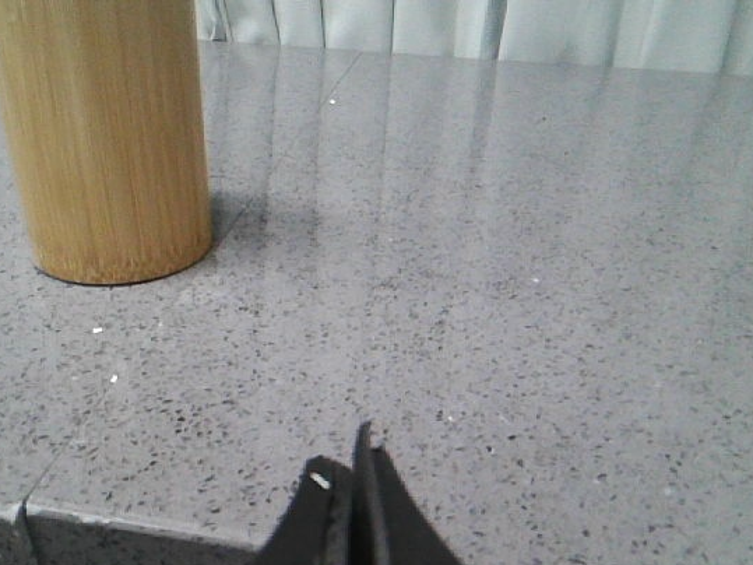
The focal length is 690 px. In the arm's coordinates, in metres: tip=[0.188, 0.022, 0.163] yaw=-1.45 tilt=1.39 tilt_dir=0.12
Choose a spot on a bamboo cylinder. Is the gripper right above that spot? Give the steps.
Bamboo cylinder: at (104, 133)
Spot straight below the gripper: below the image
Error right in the image ≈ -0.091 m
Error up in the image ≈ 0.175 m
Image right, in the arm's axes = (cos(yaw), sin(yaw)) = (cos(-1.45), sin(-1.45)) = (0.121, -0.993)
Image up, in the arm's axes = (-sin(yaw), cos(yaw)) = (0.993, 0.121)
Move = error right * image right + error up * image up = -0.091 * (0.121, -0.993) + 0.175 * (0.993, 0.121) = (0.163, 0.112) m
Goal = tip + move = (0.188, 0.022) + (0.163, 0.112) = (0.351, 0.134) m
Distance to move = sqrt(0.163^2 + 0.112^2) = 0.198 m
Lined up (within 0.02 m)? 0.198 >= 0.02, so no
